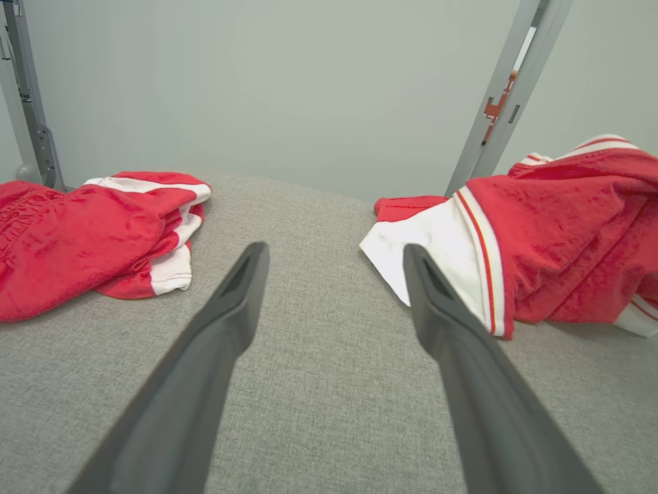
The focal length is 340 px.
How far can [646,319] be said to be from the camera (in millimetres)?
287

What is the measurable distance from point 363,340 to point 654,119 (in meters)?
0.753

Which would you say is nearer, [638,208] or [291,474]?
[291,474]

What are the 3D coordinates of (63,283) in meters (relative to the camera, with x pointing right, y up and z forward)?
(-0.180, -0.025, 0.220)

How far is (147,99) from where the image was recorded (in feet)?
2.294

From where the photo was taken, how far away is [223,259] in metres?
0.290

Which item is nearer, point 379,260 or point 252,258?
point 252,258

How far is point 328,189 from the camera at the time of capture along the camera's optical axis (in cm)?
76.4

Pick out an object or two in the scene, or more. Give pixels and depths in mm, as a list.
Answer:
- garment (569, 233): 262 mm

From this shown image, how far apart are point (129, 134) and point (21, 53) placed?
27.4 centimetres

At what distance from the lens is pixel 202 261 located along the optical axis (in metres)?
0.284

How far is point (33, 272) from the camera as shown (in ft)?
0.726

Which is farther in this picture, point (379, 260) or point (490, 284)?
point (379, 260)

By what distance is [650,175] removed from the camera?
9.67 inches

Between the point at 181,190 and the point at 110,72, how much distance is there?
23.12 inches

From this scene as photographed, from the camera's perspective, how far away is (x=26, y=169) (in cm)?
57.3

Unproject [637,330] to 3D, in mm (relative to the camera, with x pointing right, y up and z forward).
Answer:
(281, -76, 303)

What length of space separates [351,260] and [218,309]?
24.7 cm
